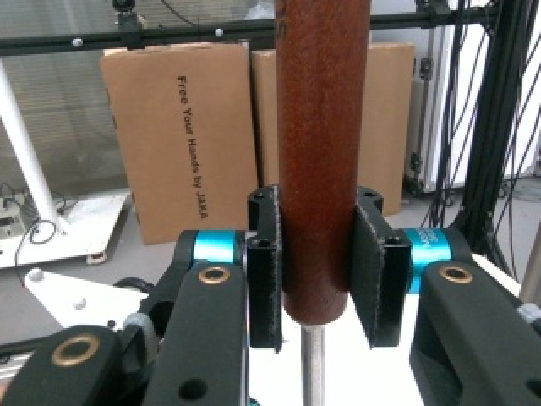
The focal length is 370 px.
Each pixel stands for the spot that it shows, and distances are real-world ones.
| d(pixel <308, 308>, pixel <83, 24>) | 2.54 m |
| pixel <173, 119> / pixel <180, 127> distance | 0.05 m |
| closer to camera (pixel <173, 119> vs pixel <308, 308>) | pixel <308, 308> |
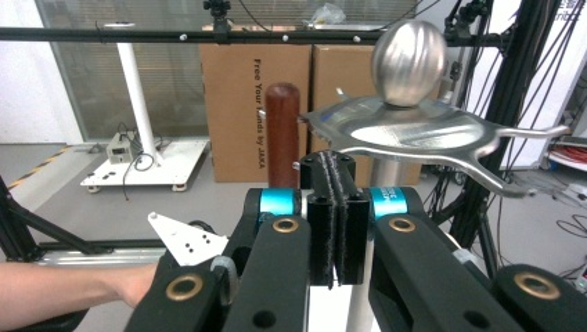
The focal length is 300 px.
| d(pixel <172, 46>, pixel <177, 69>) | 0.18 m |
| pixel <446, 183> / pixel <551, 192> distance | 1.35 m |
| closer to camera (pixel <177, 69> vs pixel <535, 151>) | pixel <535, 151> |
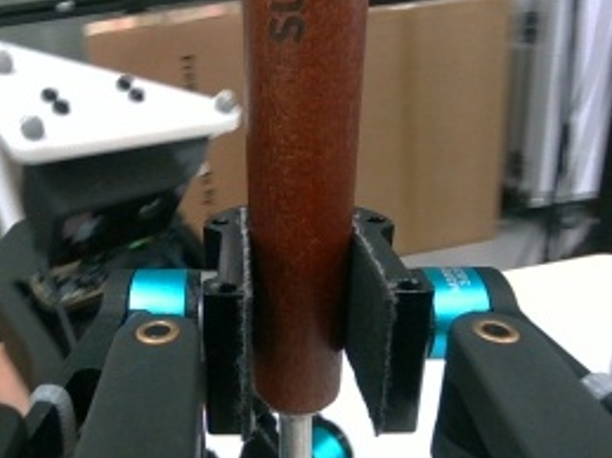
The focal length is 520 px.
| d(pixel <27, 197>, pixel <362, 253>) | 0.10 m |
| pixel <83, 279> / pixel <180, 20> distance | 1.65 m |
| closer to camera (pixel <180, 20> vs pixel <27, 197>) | pixel <27, 197> |
